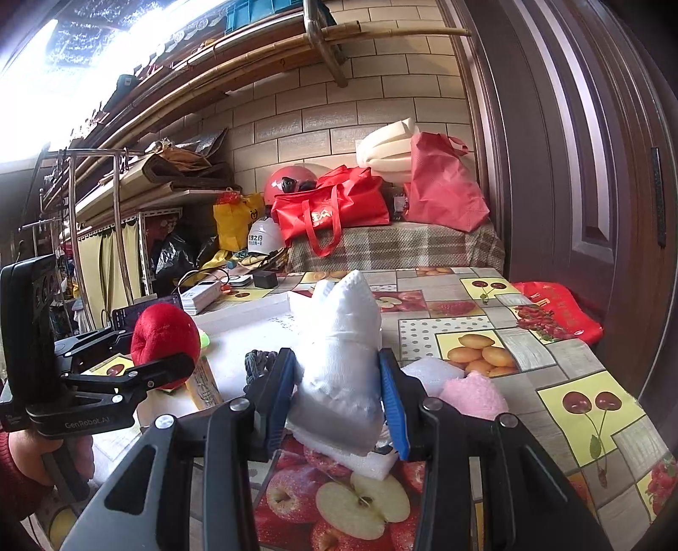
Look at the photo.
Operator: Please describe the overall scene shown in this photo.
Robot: The photo shows a cluttered space with a table covered in a patterned cloth, where a black gripper with blue pads holds a soft white item. A second hand-held gripper on the left holds a round red object. Bags and other belongings are placed against a tiled wall in the background, near a dark brown door.
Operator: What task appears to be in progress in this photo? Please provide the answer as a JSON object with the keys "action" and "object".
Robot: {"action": "gripping and holding over a table", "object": "soft white fabric item"}
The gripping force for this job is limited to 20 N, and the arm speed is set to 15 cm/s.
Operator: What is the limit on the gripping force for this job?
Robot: The gripping force is limited to 20 N.
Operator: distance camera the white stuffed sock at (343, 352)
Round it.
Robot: approximately 11 centimeters
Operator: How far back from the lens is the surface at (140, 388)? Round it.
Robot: approximately 12 centimeters
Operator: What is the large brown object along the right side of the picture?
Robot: It is a dark brown panelled door.
